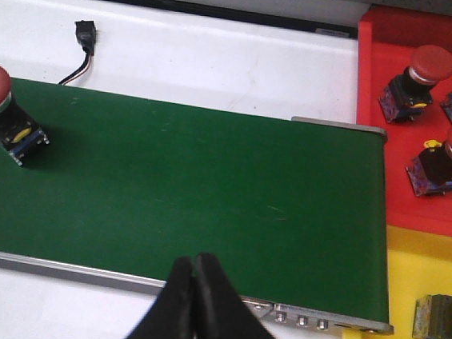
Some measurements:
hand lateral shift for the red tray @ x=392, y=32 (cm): right by 21.3
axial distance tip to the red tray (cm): 36.9
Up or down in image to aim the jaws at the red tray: up
